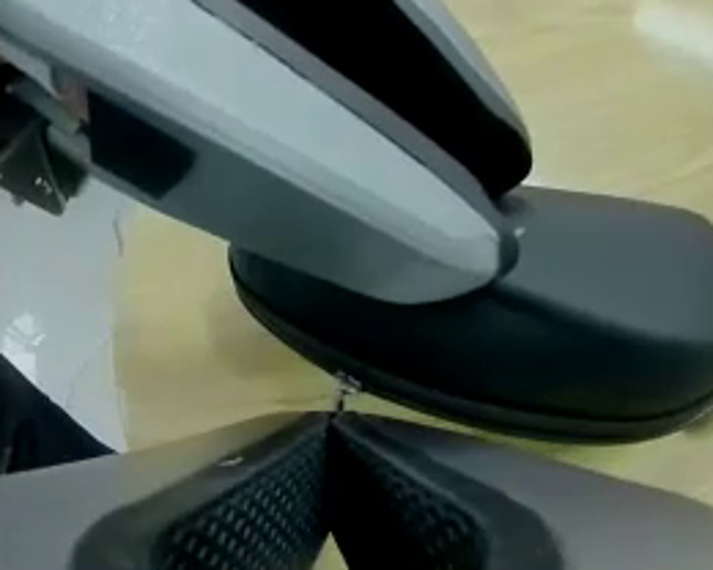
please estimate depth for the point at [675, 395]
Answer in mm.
100mm
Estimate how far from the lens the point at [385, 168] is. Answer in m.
0.082m
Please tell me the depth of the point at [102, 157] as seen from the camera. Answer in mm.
82mm
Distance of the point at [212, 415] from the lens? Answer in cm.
16.6cm
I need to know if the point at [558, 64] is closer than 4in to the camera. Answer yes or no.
No
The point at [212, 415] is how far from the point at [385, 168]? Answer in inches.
5.2in
